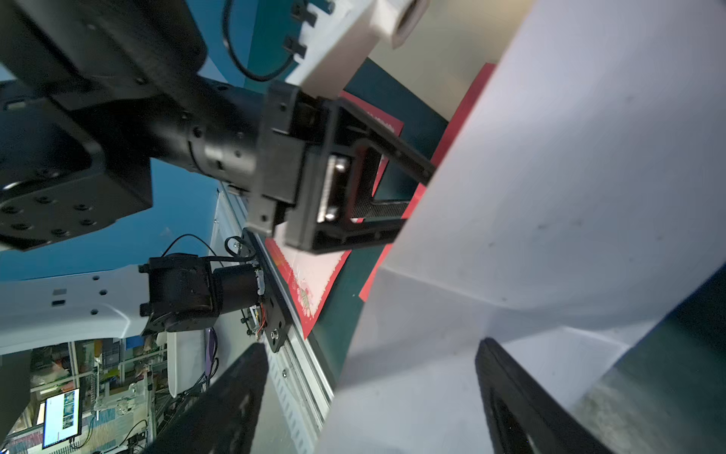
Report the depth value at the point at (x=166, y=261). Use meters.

0.322

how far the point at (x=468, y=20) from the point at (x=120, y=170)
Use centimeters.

22.1

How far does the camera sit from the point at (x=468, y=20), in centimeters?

16.6

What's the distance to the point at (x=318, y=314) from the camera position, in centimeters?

28.7

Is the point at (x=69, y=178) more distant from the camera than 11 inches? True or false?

false

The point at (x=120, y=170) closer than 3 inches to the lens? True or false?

false

